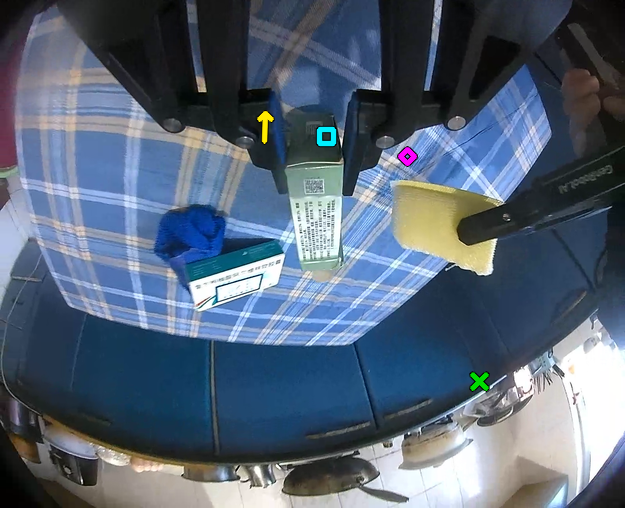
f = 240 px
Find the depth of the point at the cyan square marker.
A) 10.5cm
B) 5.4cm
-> A)
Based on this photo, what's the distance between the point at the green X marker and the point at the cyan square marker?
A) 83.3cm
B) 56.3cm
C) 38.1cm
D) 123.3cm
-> A)
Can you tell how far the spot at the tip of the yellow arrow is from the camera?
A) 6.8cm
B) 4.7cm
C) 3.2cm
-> A)
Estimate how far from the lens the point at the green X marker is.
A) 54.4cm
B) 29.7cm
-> A)
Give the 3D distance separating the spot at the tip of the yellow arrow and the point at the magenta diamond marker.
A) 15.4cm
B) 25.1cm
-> A)
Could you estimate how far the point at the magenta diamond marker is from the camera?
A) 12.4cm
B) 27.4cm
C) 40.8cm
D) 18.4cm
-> D)
